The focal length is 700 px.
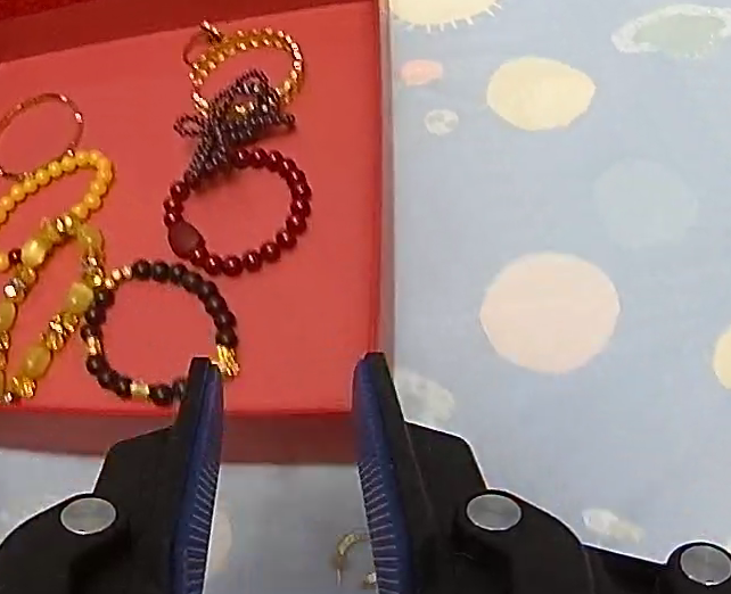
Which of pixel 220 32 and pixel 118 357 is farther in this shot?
pixel 220 32

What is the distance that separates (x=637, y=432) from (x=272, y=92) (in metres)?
0.205

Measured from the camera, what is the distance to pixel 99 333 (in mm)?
260

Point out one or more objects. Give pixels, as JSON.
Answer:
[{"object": "small ring", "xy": [347, 547]}]

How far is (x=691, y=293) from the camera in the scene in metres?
0.235

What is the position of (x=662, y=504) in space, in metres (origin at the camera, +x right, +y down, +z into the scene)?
(0.093, 0.066, 0.200)

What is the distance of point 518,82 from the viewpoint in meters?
0.300

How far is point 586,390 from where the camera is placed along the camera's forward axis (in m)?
0.224

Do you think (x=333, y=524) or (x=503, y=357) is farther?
(x=503, y=357)

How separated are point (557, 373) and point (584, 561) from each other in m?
0.159

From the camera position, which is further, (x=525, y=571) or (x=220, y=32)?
(x=220, y=32)

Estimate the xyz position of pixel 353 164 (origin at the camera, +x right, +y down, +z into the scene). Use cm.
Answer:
(-0.5, -5.4, 28.7)

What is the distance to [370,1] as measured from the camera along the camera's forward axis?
13.42 inches

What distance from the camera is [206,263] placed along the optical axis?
26.6cm

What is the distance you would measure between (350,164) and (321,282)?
0.057 m

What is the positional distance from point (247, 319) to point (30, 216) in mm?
128

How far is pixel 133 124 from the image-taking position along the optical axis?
321 mm

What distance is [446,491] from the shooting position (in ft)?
0.301
